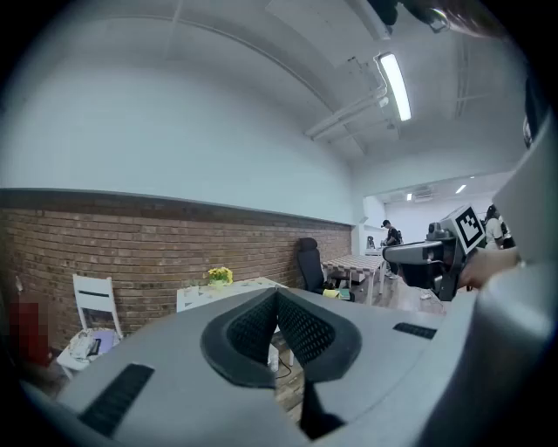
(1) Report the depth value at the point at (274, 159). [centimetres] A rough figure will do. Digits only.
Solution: 138
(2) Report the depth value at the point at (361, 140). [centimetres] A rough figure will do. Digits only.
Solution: 247
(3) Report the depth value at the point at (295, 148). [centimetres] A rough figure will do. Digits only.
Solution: 165
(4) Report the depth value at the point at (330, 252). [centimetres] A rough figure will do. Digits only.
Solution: 218
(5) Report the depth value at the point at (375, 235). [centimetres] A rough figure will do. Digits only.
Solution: 426
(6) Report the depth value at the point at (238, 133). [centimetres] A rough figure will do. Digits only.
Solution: 111
